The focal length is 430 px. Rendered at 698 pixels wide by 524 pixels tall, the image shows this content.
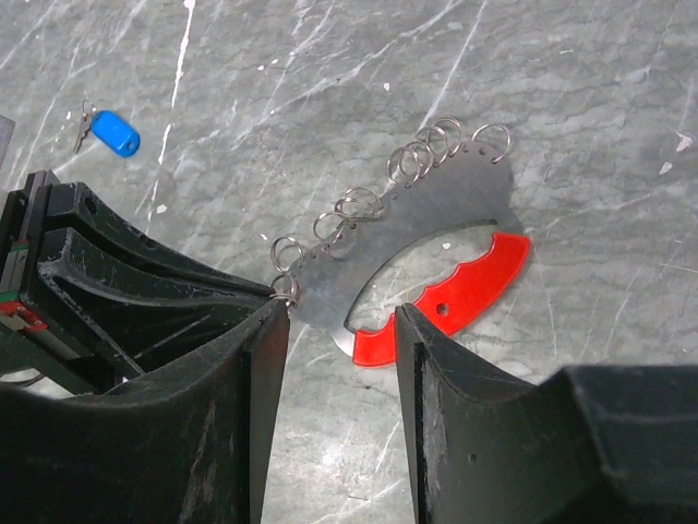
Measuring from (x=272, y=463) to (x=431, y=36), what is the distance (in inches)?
10.97

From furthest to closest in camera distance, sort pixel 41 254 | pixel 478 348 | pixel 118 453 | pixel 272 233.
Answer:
pixel 272 233 → pixel 478 348 → pixel 41 254 → pixel 118 453

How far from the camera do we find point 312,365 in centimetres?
25.8

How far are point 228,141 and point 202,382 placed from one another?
25.0cm

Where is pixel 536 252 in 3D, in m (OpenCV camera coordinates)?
(0.097, -0.003, 0.231)

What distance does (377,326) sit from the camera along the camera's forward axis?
0.250 m

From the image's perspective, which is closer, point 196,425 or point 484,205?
point 196,425

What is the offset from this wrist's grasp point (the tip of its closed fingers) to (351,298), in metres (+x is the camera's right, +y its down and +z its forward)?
(0.000, 0.007, 0.105)

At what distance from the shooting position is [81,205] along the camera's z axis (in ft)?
0.588

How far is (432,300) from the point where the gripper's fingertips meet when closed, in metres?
0.099

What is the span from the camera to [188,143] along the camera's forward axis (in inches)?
12.03

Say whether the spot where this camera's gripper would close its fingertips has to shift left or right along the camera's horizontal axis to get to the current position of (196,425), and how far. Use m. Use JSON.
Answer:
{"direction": "left", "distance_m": 0.022}

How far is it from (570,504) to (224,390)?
6.1cm

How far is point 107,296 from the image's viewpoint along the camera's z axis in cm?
17.4

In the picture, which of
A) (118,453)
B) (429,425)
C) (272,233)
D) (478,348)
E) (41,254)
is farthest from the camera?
(272,233)

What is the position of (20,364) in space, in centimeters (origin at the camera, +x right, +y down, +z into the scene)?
(-14.7, 4.6, 18.5)

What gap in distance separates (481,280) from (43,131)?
36.5 cm

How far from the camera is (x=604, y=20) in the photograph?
0.237 m

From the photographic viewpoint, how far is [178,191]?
303mm

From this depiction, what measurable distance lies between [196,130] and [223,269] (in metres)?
0.104

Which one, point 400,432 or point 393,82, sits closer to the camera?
point 400,432

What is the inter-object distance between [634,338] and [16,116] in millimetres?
480

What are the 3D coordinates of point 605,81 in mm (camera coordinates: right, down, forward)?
(136, -97, 233)

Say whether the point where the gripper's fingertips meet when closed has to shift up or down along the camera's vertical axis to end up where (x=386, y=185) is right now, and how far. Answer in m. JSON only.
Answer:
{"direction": "up", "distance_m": 0.062}

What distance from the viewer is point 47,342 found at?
17.2 cm

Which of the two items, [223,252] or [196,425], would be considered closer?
[196,425]

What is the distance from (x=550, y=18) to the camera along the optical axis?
0.805 feet
